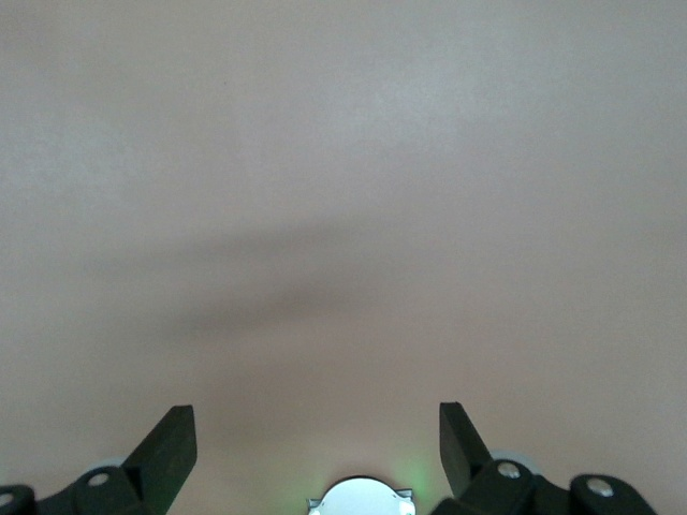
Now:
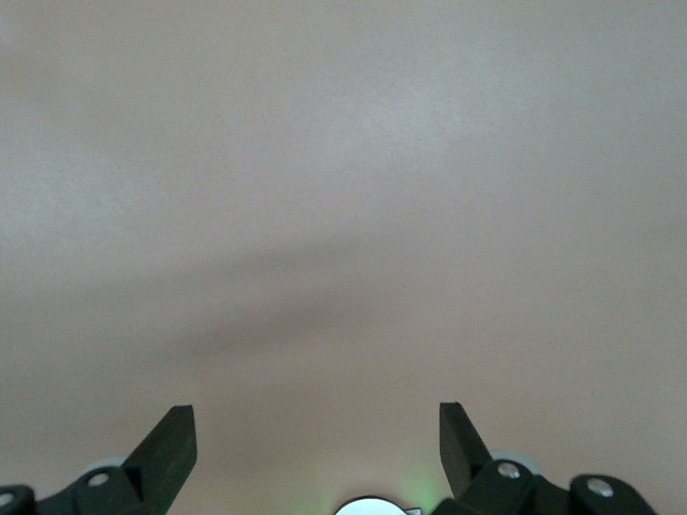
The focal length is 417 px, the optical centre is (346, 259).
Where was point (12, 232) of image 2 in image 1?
[7, 195]
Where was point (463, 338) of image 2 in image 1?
[464, 324]
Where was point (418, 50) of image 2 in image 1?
[435, 25]
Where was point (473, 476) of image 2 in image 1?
on the gripper
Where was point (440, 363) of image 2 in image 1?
[440, 347]
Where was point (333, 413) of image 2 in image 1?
[329, 393]
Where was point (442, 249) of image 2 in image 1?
[449, 233]
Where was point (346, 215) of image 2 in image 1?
[352, 193]
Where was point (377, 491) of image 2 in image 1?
[369, 471]
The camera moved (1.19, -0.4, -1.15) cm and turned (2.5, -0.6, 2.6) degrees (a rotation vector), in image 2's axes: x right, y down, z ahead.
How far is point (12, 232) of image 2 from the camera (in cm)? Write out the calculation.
In image 1: (7, 195)
Lens distortion: small
Corrected for the turn = (7, 195) rotated by (-2.5, 0.6, -2.6) degrees = (14, 229)
Shift in y = 229 − 232 = -3 px, too small to triangulate
Estimated depth ≈ 64.2 cm
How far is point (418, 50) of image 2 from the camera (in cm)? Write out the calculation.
In image 1: (435, 25)
Lens distortion: small
Corrected for the turn = (435, 25) rotated by (-2.5, 0.6, -2.6) degrees = (427, 44)
Shift in x = 427 − 418 = 9 px, too small to triangulate
Estimated depth ≈ 58.3 cm
